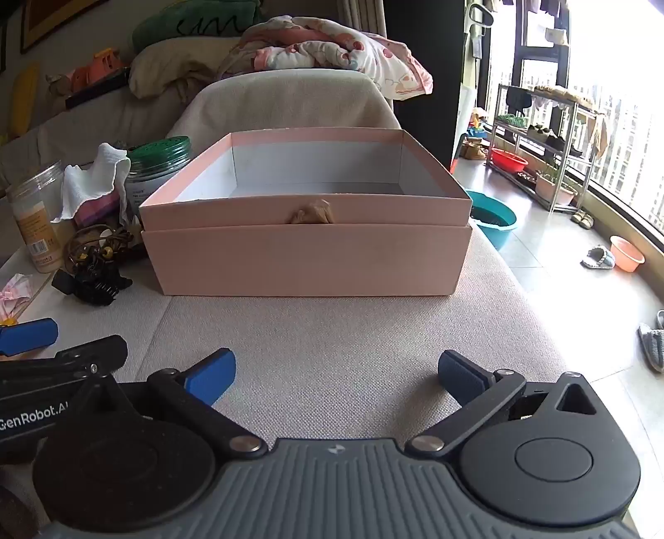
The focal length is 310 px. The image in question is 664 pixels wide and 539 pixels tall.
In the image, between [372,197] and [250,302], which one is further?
[250,302]

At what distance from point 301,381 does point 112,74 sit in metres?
1.303

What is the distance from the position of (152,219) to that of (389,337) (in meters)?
0.156

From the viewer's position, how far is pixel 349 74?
1.166 ft

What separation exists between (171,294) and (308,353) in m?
0.110

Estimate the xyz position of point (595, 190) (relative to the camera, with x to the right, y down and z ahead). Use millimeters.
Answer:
(1797, -623, 1516)

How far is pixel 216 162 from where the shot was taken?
273 millimetres

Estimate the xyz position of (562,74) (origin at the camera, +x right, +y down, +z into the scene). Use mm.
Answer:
(1756, -1602, 1504)

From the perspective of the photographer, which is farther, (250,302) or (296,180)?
(296,180)

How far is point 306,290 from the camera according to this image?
191 mm

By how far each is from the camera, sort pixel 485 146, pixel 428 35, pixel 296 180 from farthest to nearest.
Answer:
1. pixel 485 146
2. pixel 428 35
3. pixel 296 180

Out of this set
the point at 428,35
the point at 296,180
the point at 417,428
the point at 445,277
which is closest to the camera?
the point at 417,428

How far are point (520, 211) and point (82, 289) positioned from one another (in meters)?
2.006

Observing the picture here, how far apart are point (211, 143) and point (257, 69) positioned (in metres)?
0.208

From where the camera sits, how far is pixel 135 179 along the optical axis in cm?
21.8

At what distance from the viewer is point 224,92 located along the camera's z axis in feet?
1.135

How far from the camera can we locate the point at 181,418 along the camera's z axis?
63 millimetres

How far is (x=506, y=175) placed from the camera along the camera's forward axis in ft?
6.883

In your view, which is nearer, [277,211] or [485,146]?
[277,211]

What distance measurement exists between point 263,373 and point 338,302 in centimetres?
6.6

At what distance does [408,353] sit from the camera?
161mm

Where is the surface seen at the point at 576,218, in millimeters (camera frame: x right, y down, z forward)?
(1581, -409, 1559)

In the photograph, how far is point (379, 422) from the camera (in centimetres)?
13.0
